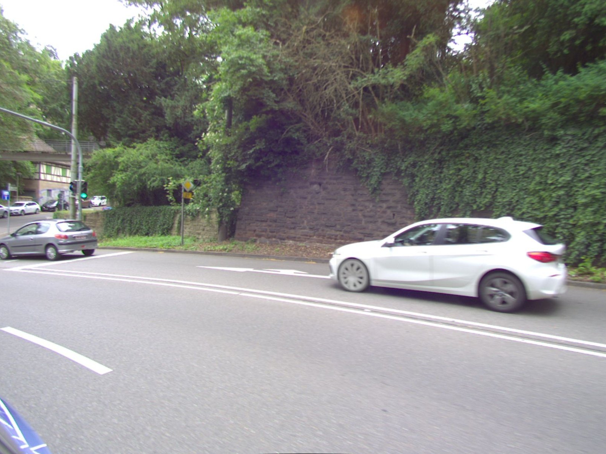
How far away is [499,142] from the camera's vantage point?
1013 centimetres

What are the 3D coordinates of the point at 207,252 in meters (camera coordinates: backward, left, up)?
(-14.24, 3.59, -0.95)

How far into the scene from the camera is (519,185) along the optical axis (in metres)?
9.67

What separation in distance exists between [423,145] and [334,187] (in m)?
3.43

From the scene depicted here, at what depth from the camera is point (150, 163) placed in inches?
780

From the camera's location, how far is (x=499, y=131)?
33.4ft

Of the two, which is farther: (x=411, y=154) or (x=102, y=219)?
(x=102, y=219)

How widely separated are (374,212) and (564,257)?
24.0 ft

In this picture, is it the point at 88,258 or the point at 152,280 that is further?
the point at 88,258

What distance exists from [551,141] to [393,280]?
232 inches

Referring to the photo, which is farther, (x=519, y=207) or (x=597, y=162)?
(x=519, y=207)

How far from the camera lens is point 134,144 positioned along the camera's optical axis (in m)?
22.9

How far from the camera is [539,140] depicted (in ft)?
31.1

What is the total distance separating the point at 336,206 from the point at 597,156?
742 centimetres

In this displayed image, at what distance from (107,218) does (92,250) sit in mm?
8696

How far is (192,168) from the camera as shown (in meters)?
20.4

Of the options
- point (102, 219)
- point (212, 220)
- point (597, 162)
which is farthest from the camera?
point (102, 219)

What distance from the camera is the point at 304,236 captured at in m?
14.1

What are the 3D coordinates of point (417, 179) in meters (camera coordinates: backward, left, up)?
(-11.40, -3.47, 1.41)

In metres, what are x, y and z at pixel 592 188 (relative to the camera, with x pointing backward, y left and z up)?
(-8.53, -6.59, 0.86)

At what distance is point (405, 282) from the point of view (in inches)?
267

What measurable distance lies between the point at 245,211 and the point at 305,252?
151 inches

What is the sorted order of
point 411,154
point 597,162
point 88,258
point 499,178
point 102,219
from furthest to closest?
point 102,219 > point 88,258 > point 411,154 > point 499,178 > point 597,162
